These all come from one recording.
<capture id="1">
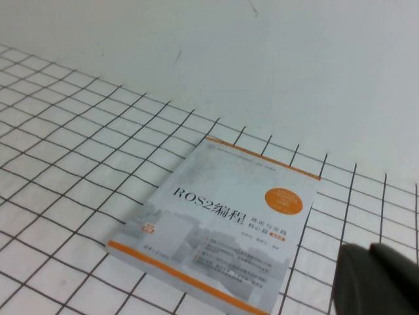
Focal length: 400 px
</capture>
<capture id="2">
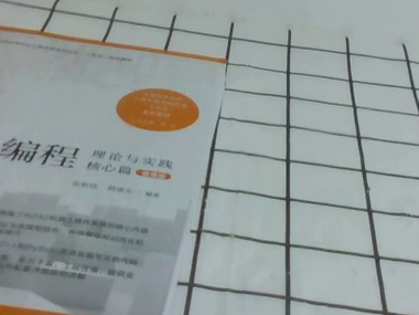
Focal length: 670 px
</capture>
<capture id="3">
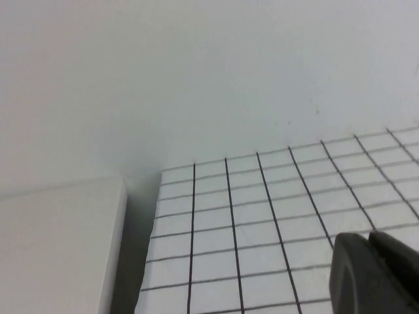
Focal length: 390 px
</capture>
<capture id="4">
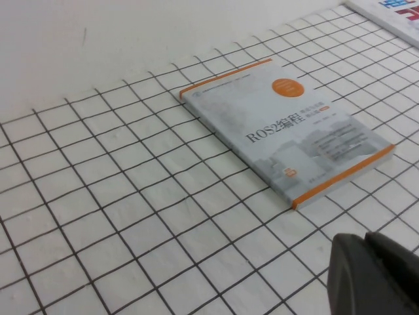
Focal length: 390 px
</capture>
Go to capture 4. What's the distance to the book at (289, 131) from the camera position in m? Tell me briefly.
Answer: About 0.560 meters.
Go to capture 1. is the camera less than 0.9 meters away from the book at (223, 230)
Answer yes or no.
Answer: yes
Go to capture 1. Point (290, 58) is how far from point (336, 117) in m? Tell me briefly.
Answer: Just about 0.120 meters.
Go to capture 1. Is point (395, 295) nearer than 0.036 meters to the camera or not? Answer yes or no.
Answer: no
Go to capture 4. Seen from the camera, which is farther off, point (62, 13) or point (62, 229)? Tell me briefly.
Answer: Point (62, 13), by depth.
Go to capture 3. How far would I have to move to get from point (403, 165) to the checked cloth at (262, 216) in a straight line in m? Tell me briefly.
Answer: About 0.200 meters, straight-line.
